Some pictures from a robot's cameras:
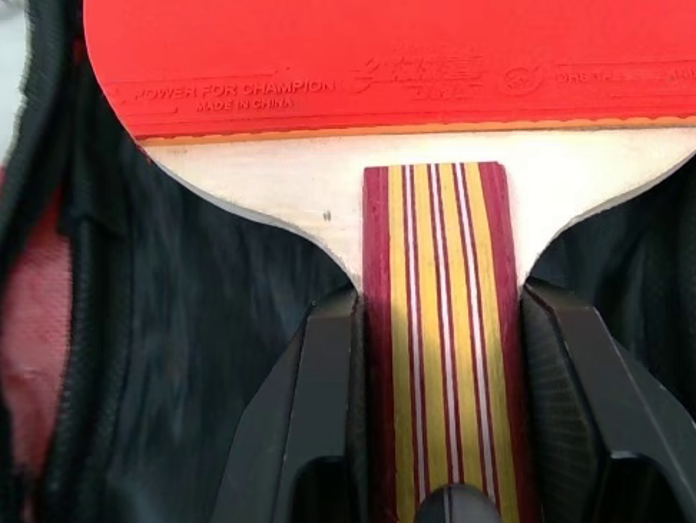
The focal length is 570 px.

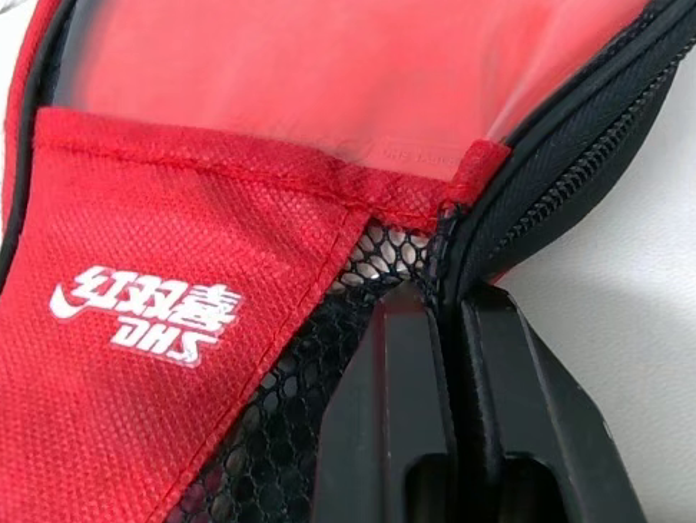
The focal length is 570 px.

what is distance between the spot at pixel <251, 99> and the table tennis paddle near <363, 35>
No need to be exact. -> Approximately 3 centimeters
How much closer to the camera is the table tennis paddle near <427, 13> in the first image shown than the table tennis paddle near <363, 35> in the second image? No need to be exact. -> 2 centimeters
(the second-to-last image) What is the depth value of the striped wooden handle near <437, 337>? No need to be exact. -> Approximately 8 centimeters
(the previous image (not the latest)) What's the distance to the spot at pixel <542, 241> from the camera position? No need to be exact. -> Approximately 9 centimeters
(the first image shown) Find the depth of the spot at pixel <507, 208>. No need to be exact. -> Approximately 10 centimeters
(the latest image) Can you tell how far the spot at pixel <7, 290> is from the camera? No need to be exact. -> Approximately 12 centimeters
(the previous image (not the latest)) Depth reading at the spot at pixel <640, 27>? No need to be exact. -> Approximately 11 centimeters
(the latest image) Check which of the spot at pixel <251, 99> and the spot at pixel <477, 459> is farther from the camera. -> The spot at pixel <251, 99>
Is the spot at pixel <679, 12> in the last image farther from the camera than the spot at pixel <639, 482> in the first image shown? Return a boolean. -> True
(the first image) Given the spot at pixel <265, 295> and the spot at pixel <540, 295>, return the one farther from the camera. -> The spot at pixel <265, 295>
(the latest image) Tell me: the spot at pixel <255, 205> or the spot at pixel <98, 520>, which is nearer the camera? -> The spot at pixel <98, 520>
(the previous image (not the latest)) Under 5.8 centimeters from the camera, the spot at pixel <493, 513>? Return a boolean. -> False
